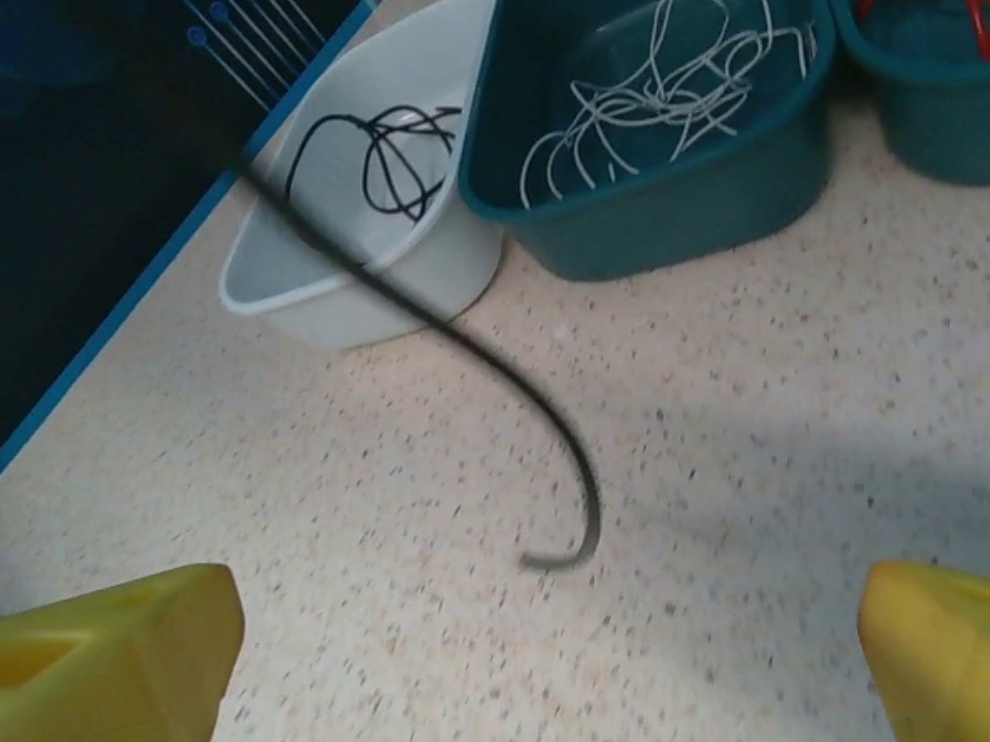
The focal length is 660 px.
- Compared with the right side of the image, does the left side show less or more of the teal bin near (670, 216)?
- Less
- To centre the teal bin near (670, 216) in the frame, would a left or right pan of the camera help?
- Right
